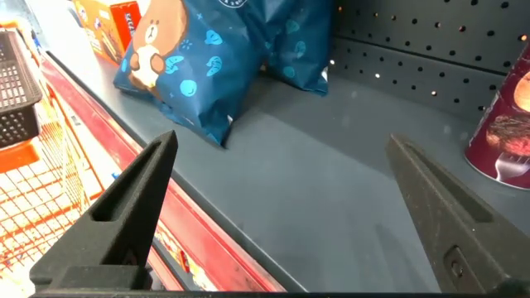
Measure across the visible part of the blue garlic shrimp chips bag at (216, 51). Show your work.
Actual size ≈ 13.5 cm
Opposite edges: (145, 15), (257, 72)
Size in the image = sqrt((257 - 145)^2 + (72 - 15)^2) = 126 px
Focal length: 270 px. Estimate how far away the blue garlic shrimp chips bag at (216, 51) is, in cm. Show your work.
Depth = focal length * actual size / size in the image = 270 * 13.5 / 126 = 28.9 cm
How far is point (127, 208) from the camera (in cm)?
8.0
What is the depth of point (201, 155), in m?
0.282
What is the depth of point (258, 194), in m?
0.248
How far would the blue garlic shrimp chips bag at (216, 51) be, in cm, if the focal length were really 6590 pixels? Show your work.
Depth = focal length * actual size / size in the image = 6590 * 13.5 / 126 = 706.1 cm
